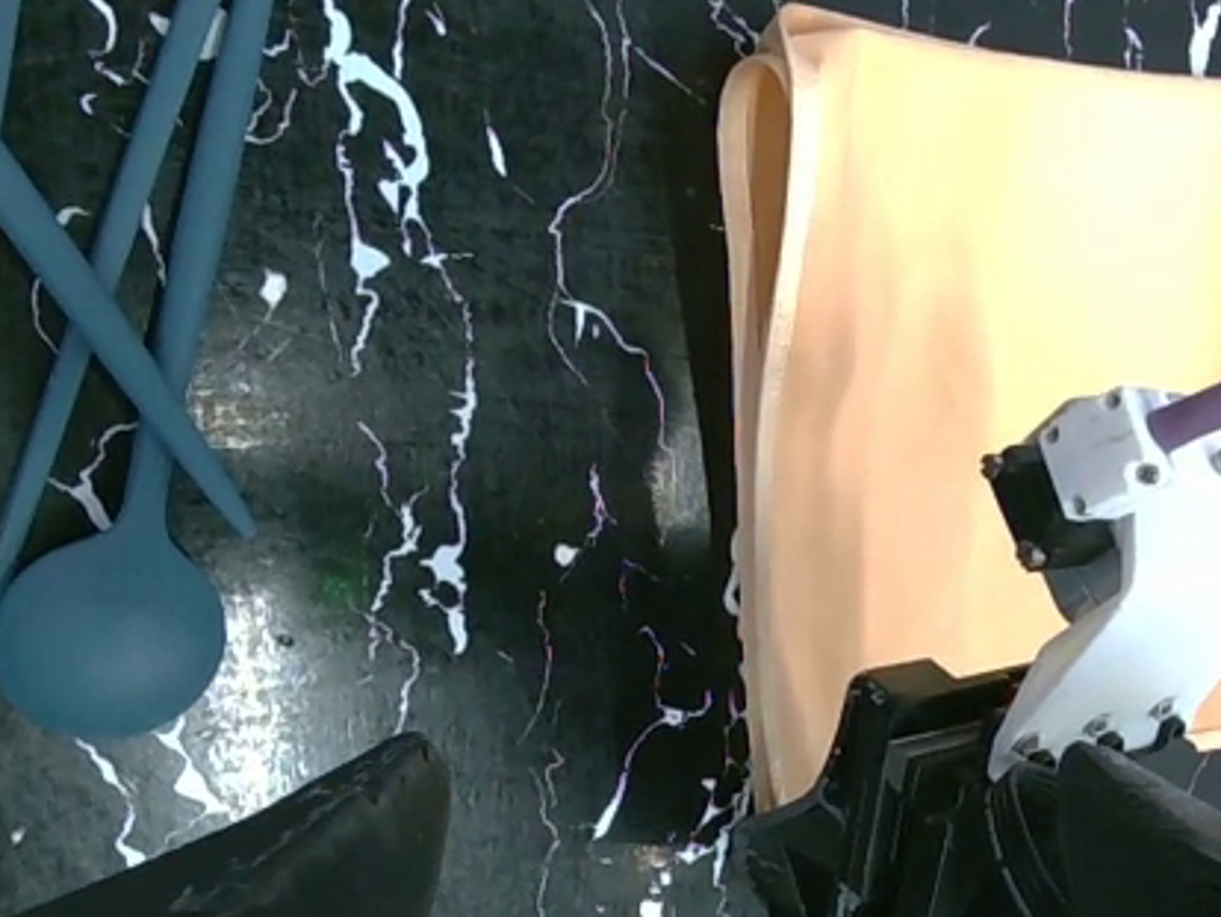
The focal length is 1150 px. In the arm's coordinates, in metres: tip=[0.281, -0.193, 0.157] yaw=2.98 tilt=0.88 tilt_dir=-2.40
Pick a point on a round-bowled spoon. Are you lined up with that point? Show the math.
Round-bowled spoon: pixel (110, 623)
Where the gripper would land if lowered straight down: (380, 588)
Offset right in the picture ≈ -0.057 m
Offset up in the picture ≈ 0.000 m
Picture right, in the arm's axes = (cos(yaw), sin(yaw)) = (cos(2.98), sin(2.98)) = (-0.987, 0.161)
Picture up, in the arm's axes = (-sin(yaw), cos(yaw)) = (-0.161, -0.987)
Move = offset right × picture right + offset up × picture up = -0.057 × (-0.987, 0.161) + 0.000 × (-0.161, -0.987) = (0.056, -0.009) m
Target = tip + move = (0.281, -0.193) + (0.056, -0.009) = (0.337, -0.202) m
Distance to move = √(0.056² + (-0.009)²) = 0.057 m
Lined up (within 0.02 m)? 0.057 ≥ 0.02, so no
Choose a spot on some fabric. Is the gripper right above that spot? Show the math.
Fabric: pixel (983, 240)
Where the gripper would land if lowered straight down: (380, 588)
Offset right in the picture ≈ 0.187 m
Offset up in the picture ≈ 0.090 m
Picture right, in the arm's axes = (cos(yaw), sin(yaw)) = (cos(2.98), sin(2.98)) = (-0.987, 0.161)
Picture up, in the arm's axes = (-sin(yaw), cos(yaw)) = (-0.161, -0.987)
Move = offset right × picture right + offset up × picture up = 0.187 × (-0.987, 0.161) + 0.090 × (-0.161, -0.987) = (-0.199, -0.059) m
Target = tip + move = (0.281, -0.193) + (-0.199, -0.059) = (0.082, -0.252) m
Distance to move = √((-0.199)² + (-0.059)²) = 0.208 m
Lined up (within 0.02 m)? 0.208 ≥ 0.02, so no
